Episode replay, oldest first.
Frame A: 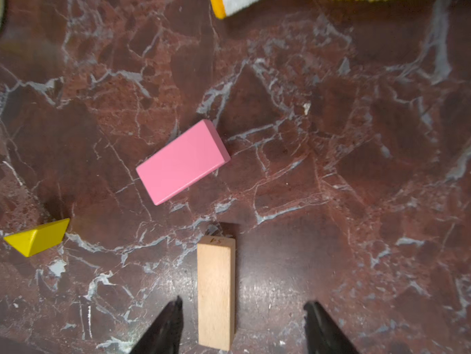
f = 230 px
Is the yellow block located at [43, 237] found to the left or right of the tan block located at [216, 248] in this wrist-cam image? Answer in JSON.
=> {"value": "left"}
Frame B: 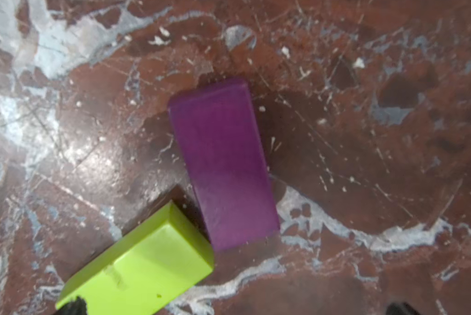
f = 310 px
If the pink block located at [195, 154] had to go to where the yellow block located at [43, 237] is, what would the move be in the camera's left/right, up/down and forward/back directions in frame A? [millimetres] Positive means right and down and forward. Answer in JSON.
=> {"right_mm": -130, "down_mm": 58, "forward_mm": 35}
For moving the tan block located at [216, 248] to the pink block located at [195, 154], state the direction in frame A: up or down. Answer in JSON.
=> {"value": "up"}
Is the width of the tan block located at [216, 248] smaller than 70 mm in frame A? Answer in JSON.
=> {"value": true}
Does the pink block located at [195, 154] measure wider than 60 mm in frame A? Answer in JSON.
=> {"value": false}
